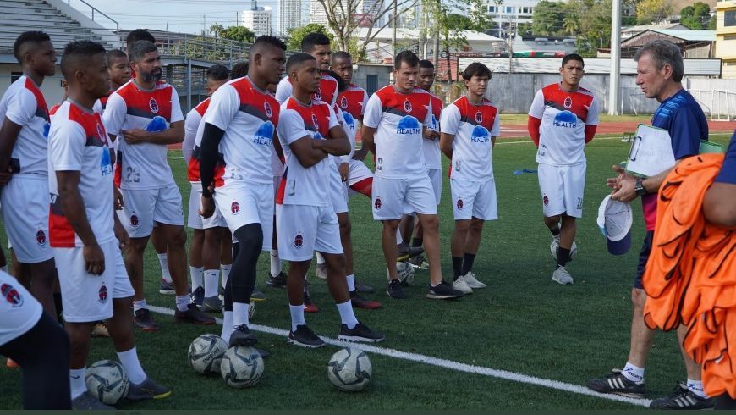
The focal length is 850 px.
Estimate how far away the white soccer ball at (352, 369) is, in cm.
547.3
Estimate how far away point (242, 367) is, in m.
5.512
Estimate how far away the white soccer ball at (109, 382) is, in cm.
513.3
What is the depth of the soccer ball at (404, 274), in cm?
907.0
